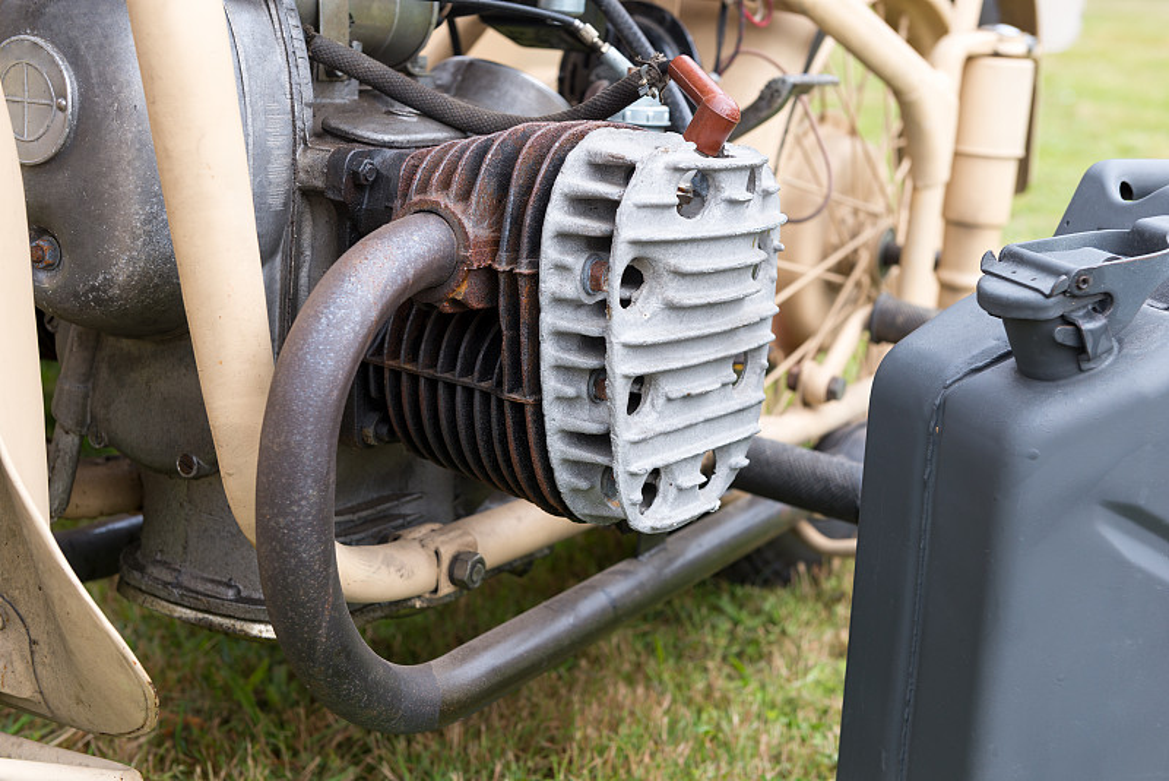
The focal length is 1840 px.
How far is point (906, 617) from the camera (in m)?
0.848
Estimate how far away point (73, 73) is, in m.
0.872
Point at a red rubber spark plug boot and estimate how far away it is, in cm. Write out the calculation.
Pixel: (709, 106)
Opposite edges: (683, 54), (721, 151)
Size in the image = sqrt((721 - 683)**2 + (151 - 54)**2) = 104 px
Actual size ~ 4.8 cm
Distance = focal length * actual size / size in the image = 1840 * 4.8 / 104 = 84.9 cm
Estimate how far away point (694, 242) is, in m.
0.852
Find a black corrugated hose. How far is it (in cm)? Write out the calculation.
Pixel: (469, 111)
Opposite edges: (309, 56), (659, 88)
Size in the image = sqrt((659 - 309)**2 + (88 - 56)**2) = 351 px
Actual size ~ 18.4 cm
Distance = focal length * actual size / size in the image = 1840 * 18.4 / 351 = 96.5 cm
